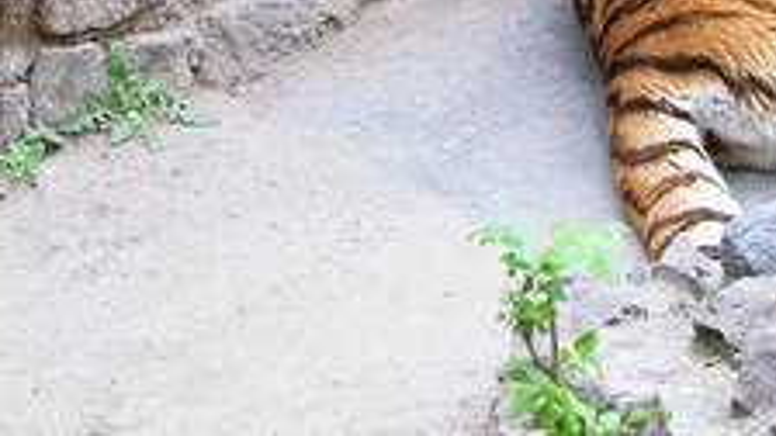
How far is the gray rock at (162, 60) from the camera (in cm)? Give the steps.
Endpoints: (120, 43), (194, 43)
True size: about 13.0 cm
Size in pixels = 194 - 120 = 74 px
Focal length: about 6250 px
Distance = focal length * true size / size in pixels = 6250 * 13.0 / 74 = 1098.0 cm
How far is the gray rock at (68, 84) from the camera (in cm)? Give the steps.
Endpoints: (53, 47), (53, 126)
True size: about 13.6 cm
Size in pixels = 126 - 47 = 79 px
Distance = focal length * true size / size in pixels = 6250 * 13.6 / 79 = 1075.9 cm
